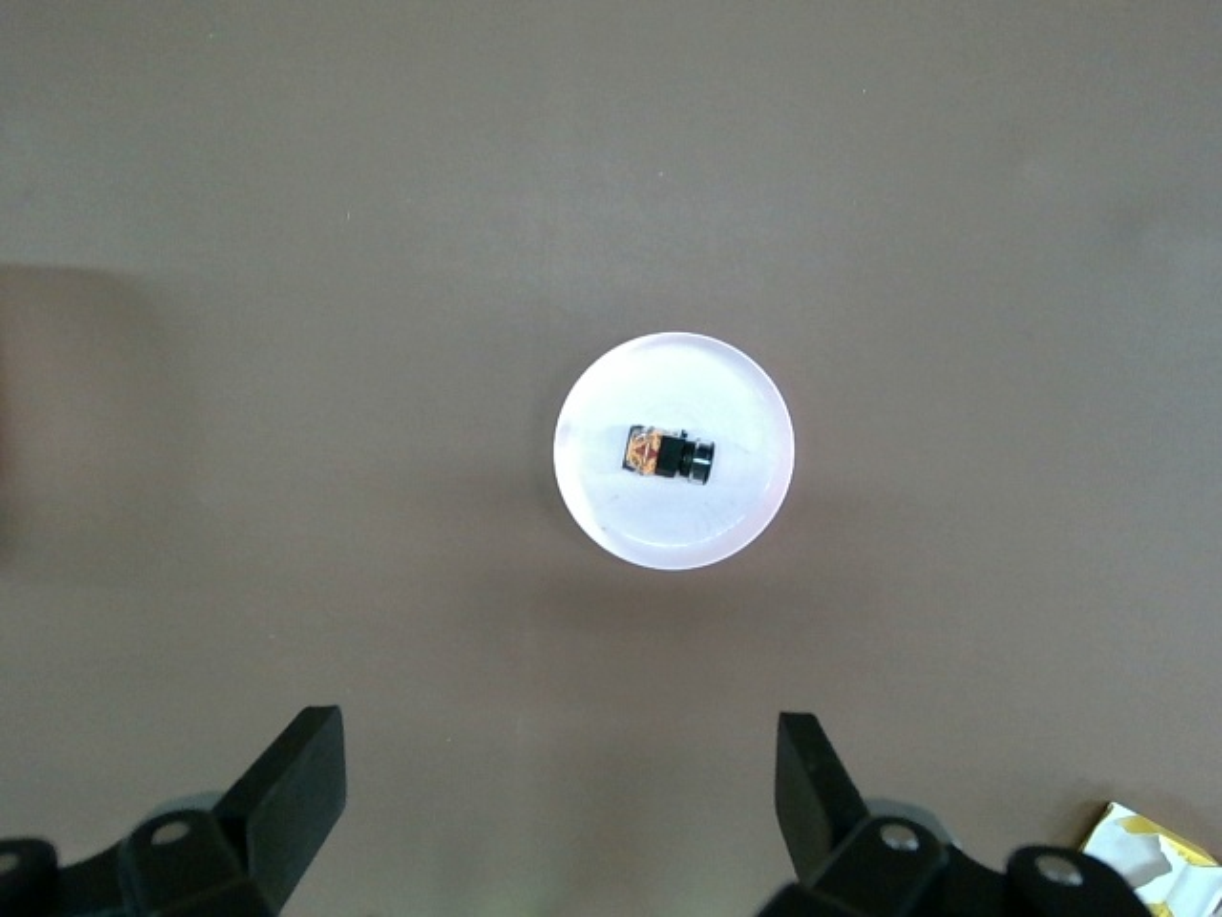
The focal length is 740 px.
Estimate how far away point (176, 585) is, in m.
0.613
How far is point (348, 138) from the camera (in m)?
0.553
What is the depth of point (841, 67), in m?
0.537
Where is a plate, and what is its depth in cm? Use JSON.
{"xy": [676, 383], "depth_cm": 57.7}
